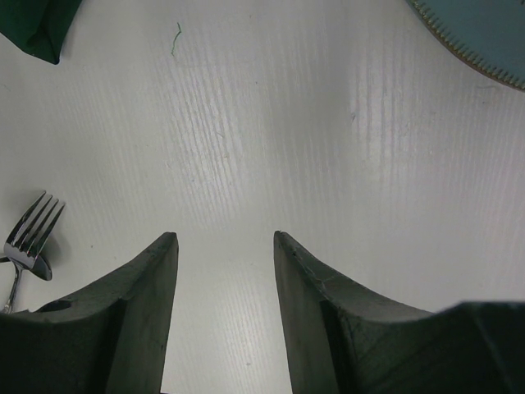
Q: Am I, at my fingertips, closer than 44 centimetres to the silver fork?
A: yep
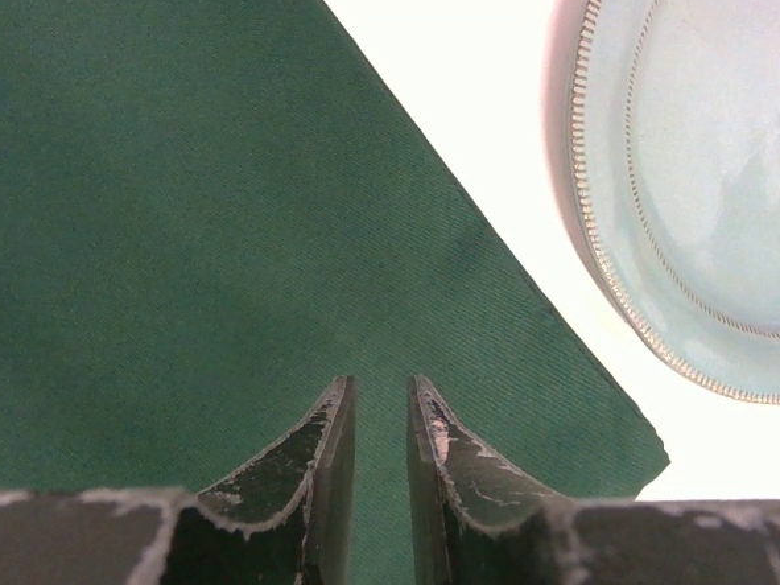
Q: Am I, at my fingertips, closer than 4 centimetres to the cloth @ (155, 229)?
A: nope
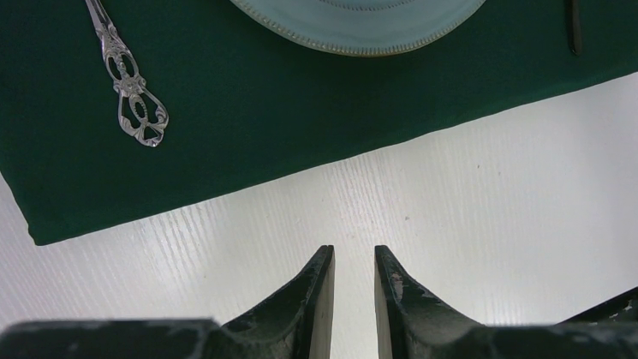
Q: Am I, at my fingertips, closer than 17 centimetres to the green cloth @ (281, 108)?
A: yep
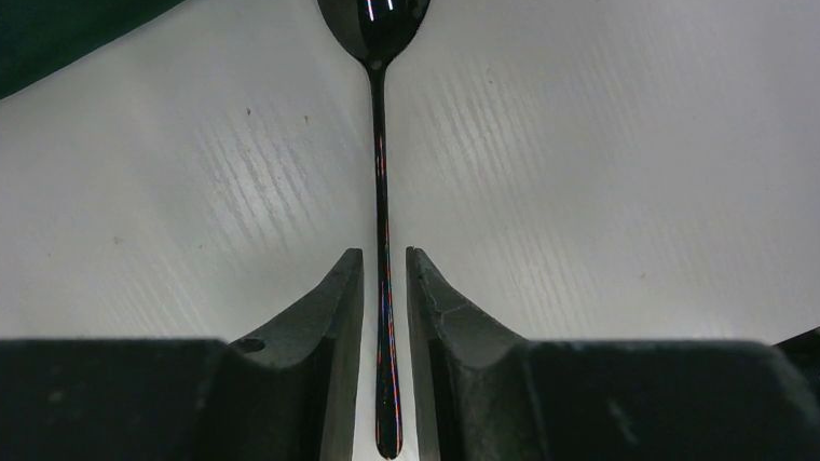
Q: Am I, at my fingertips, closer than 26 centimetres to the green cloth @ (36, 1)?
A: yep
